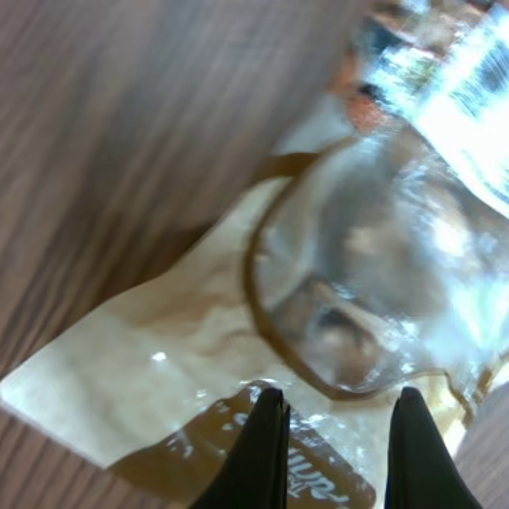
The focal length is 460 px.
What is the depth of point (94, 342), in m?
0.159
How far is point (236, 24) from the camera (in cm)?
15.3
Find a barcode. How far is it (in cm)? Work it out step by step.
Location: (489, 82)
Endpoints: (475, 69), (503, 93)
Size in the image = √((503 − 475)² + (93 − 69)²) = 37 px
Actual size ≈ 1.1 cm
Depth = focal length × actual size ÷ size in the image = 460 × 1.1 ÷ 37 = 13.7 cm
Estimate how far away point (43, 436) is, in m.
0.179
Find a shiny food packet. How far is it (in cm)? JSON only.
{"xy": [485, 204], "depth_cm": 14.3}
